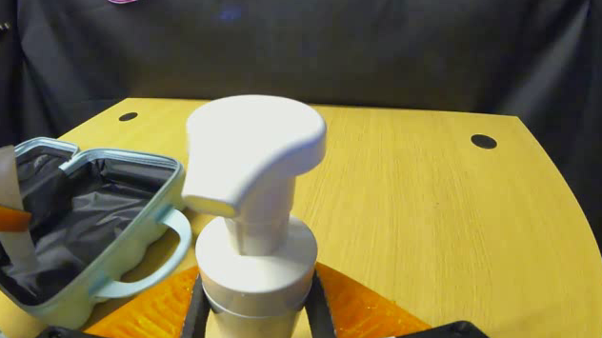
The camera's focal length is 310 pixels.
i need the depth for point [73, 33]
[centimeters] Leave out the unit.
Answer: 69.1
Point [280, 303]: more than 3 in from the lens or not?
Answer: Yep.
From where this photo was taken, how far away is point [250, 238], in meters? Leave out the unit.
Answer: 0.094
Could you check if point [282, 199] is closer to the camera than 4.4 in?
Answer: Yep.
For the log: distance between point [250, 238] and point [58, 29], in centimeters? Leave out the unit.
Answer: 112.2
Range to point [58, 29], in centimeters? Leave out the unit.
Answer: 67.6
